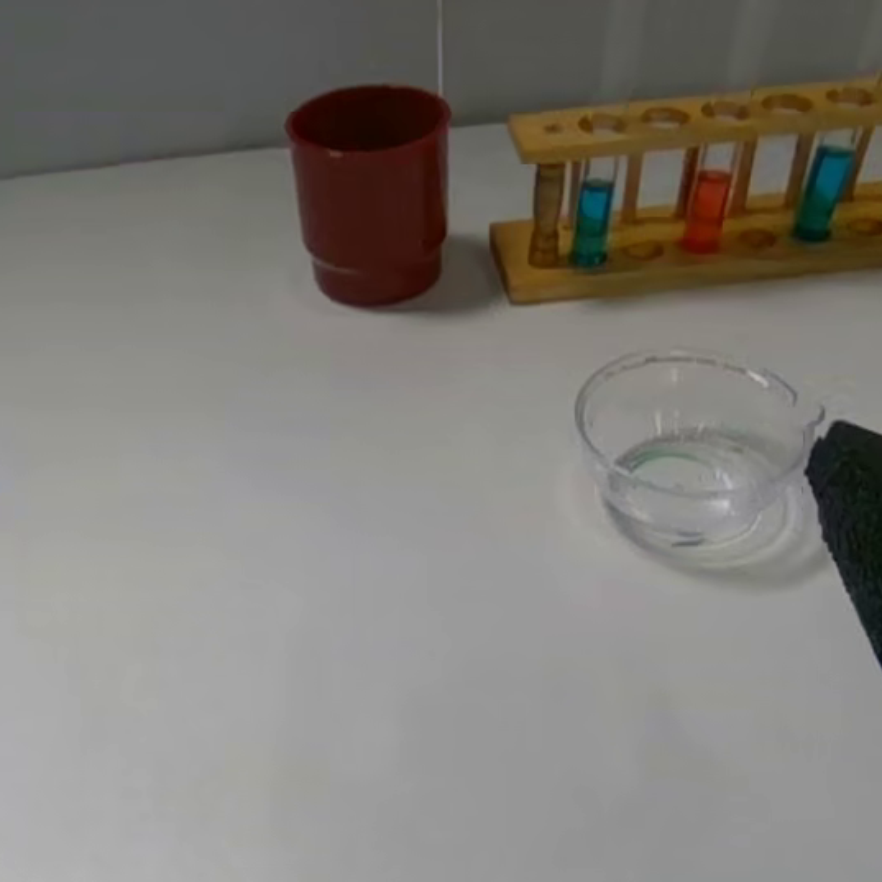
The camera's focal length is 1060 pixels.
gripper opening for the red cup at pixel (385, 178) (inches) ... 3
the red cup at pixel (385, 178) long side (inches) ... 4
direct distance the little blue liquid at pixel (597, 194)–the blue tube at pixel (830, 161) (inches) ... 4
